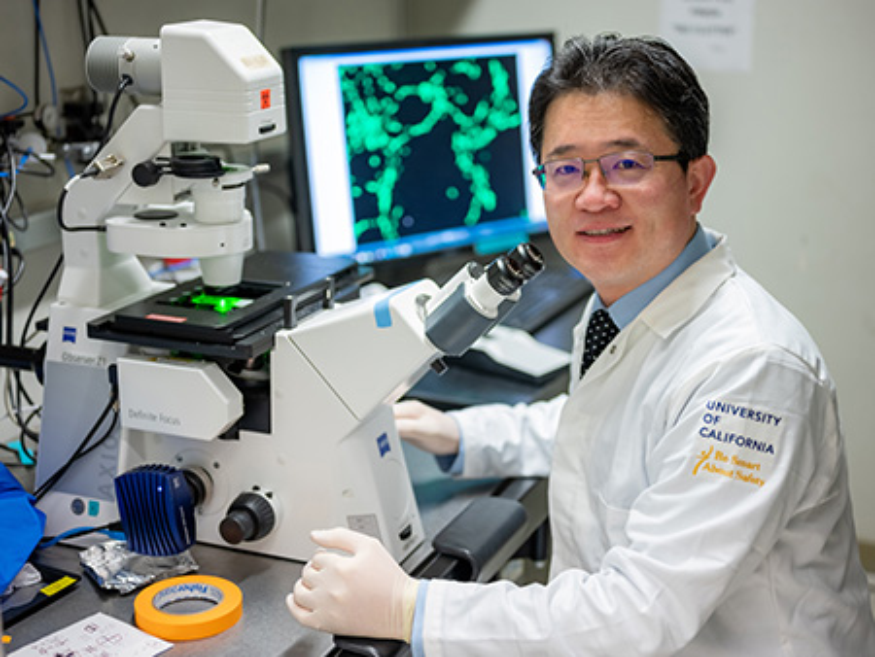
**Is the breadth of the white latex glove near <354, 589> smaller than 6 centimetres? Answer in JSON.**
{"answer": false}

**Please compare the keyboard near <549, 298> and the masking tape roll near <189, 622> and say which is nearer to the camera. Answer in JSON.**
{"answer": "masking tape roll"}

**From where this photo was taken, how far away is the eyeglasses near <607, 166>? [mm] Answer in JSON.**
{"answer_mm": 1614}

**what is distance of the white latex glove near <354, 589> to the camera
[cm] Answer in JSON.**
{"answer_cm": 152.1}

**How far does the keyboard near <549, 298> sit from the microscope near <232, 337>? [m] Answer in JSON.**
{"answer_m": 0.962}

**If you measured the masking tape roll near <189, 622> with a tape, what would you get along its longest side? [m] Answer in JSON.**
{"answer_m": 0.105}

